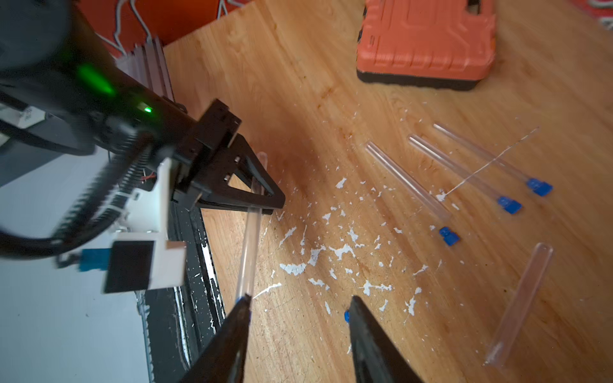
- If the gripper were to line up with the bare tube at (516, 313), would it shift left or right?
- Right.
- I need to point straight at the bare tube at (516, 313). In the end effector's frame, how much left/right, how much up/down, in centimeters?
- The in-plane displacement from the gripper axis to the bare tube at (516, 313) amounts to 25.2 centimeters to the right and 14.8 centimeters down.
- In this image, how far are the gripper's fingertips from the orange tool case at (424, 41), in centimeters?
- About 39.6 centimeters straight-line.
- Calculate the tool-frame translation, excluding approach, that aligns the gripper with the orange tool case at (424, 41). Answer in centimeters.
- Move the gripper 18.8 centimeters to the right and 12.6 centimeters up.
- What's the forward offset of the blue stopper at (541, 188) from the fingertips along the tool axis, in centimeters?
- Around 19.2 centimeters to go.
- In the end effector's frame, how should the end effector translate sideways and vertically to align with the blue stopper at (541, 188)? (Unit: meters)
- To center the blue stopper at (541, 188) on the tool axis, the gripper moves 0.317 meters to the right and 0.040 meters down.
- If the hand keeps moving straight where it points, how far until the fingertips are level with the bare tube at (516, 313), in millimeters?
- Approx. 103 millimeters.
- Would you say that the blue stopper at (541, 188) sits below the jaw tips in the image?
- No.
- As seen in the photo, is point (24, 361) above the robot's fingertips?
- No.
